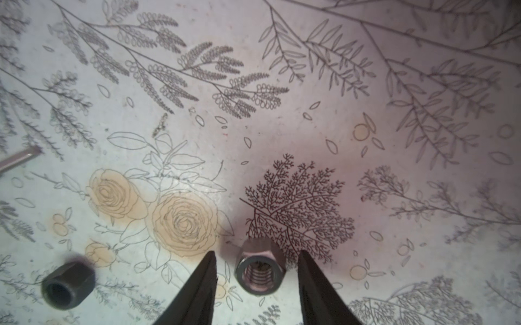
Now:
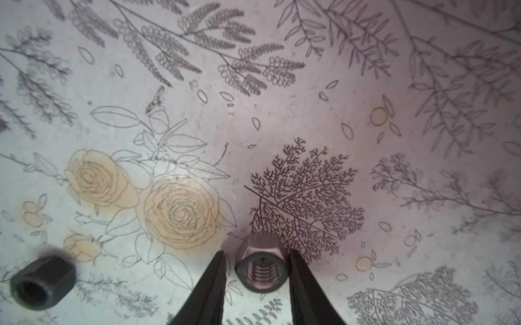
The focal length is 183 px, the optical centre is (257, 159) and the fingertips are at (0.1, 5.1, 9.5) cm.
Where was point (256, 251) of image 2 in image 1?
[251, 255]
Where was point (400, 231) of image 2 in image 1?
[392, 241]
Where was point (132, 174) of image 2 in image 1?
[142, 189]
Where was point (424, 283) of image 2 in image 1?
[421, 292]
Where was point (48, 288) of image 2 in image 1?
[72, 290]
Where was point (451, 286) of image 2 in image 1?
[450, 296]
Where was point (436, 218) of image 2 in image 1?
[427, 227]
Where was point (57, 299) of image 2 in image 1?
[80, 300]
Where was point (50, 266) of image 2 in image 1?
[74, 270]
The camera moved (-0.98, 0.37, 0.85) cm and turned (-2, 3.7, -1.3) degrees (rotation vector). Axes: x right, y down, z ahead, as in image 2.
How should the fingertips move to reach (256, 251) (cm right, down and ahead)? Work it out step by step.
Match in image 1: (251, 255)
Lens distortion: small
Corrected for the turn = (251, 255) rotated by (2, -3.7, 1.3) degrees = (237, 247)
Parallax in x = 237 - 256 = -19 px
Pixels from centre = 237 - 257 = -20 px
Depth = (focal length × move right - pixels from centre × move ahead) / parallax = (183 × (-0.98) - (-20) × 0.85) / (-19) = (-179.34 - (-17)) / (-19) = -162.34 / (-19) = 8.5 cm
Right of the camera ≈ -0.1 cm
Down from the camera ≈ 4.0 cm
Offset = (right, down, depth) - fingertips = (-0.1, 4.0, 8.5) - (0.1, 5.1, 9.5) = (-0.2, -1.1, -1.0) cm
Between the fingers? maybe
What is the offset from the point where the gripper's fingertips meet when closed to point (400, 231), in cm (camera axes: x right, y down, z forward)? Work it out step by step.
Match in image 1: (392, 241)
Lens distortion: small
Corrected for the turn = (392, 241) rotated by (2, -3.7, 1.3) degrees = (371, 233)
Parallax in x = 371 - 400 = -29 px
Pixels from centre = 371 - 257 = 114 px
Depth = (focal length × move right - pixels from centre × move ahead) / parallax = (183 × (-0.98) - 114 × 0.85) / (-29) = (-179.34 - 96.9) / (-29) = -276.24 / (-29) = 9.5 cm
Right of the camera ≈ 7.5 cm
Down from the camera ≈ 3.5 cm
Offset = (right, down, depth) - fingertips = (7.5, 3.5, 9.5) - (0.1, 5.1, 9.5) = (7.4, -1.6, 0.0) cm
Between the fingers? no
